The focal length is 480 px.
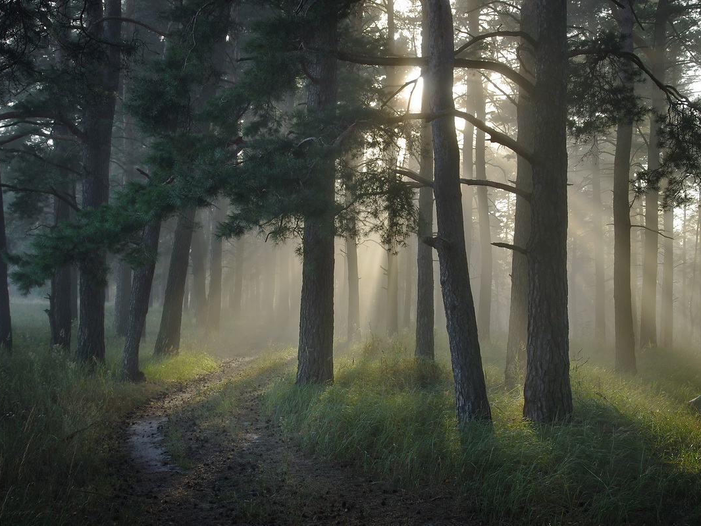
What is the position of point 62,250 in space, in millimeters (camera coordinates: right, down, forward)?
(-4429, -193, 7512)

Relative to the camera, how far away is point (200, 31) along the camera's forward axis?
8668 mm

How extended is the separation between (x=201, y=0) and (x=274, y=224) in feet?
15.9

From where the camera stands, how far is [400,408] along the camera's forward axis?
22.9 feet

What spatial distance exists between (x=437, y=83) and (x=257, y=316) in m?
31.5

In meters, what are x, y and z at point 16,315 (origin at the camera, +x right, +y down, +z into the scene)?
(-20.95, 3.27, 30.79)

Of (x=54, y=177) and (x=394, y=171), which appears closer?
(x=394, y=171)

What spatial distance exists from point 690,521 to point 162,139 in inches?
339

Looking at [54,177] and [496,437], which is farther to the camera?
[54,177]

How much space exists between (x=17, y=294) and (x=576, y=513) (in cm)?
7040

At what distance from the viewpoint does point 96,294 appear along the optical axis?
11.5 meters

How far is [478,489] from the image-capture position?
16.8ft

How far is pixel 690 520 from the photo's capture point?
441cm

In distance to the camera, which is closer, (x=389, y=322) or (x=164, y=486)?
(x=164, y=486)

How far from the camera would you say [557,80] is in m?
6.92

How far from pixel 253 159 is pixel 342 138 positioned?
4.34 ft

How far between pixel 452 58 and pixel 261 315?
32628mm

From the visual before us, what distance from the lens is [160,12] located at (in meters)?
9.79

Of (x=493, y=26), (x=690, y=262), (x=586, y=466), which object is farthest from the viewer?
(x=690, y=262)

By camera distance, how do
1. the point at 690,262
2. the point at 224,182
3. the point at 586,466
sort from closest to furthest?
the point at 586,466, the point at 224,182, the point at 690,262

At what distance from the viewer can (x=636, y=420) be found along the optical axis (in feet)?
21.4

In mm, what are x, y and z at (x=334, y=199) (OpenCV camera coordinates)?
(-252, -1042, 7810)

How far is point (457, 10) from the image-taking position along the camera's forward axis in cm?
1815
